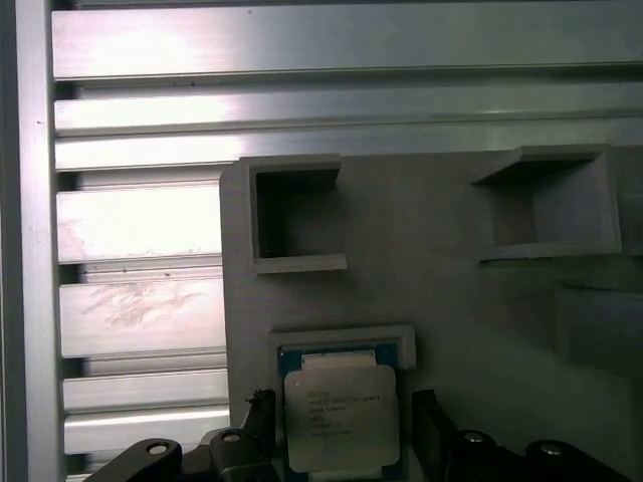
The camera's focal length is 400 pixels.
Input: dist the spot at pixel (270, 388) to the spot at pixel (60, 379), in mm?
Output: Straight line: 91 mm.
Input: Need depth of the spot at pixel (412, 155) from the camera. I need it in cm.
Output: 17.2 cm.
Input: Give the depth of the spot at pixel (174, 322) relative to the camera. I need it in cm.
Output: Maybe 16.9 cm.
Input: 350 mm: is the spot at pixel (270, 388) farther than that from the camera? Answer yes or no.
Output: no
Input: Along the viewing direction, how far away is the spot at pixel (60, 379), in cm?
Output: Maybe 16.7 cm.
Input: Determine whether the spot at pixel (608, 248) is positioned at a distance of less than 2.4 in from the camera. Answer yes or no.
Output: no
